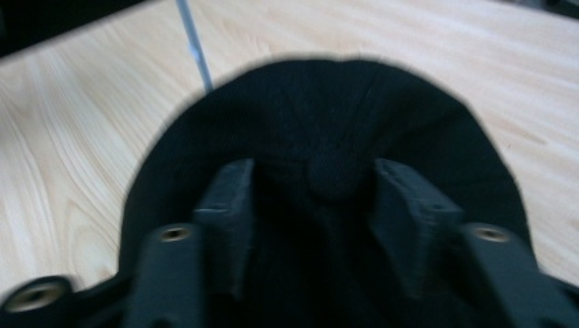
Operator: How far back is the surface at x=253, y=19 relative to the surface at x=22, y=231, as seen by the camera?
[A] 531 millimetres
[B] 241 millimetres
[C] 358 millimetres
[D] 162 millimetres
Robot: D
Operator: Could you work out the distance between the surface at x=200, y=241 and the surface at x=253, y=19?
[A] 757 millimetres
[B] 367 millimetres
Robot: B
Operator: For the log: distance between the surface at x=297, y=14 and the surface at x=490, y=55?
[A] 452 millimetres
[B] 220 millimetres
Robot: B
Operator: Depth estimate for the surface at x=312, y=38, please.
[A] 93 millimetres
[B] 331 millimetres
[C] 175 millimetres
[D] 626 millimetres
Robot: B
